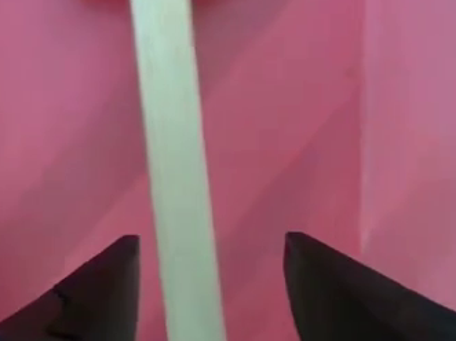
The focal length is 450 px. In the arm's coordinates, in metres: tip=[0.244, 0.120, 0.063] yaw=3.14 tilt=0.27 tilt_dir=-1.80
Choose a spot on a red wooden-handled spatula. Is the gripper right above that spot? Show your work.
Red wooden-handled spatula: at (171, 173)
Spot straight below the gripper: (208, 236)
Offset right in the picture: about -0.011 m
Offset up in the picture: about 0.018 m
Picture right, in the arm's axes = (cos(yaw), sin(yaw)) = (cos(3.14), sin(3.14)) = (-1.000, 0.002)
Picture up, in the arm's axes = (-sin(yaw), cos(yaw)) = (-0.002, -1.000)
Move = offset right * picture right + offset up * picture up = -0.011 * (-1.000, 0.002) + 0.018 * (-0.002, -1.000) = (0.011, -0.018) m
Goal = tip + move = (0.244, 0.120) + (0.011, -0.018) = (0.255, 0.102) m
Length of the move = sqrt(0.011^2 + (-0.018)^2) = 0.021 m
Lined up (within 0.02 m)? 0.021 >= 0.02, so no
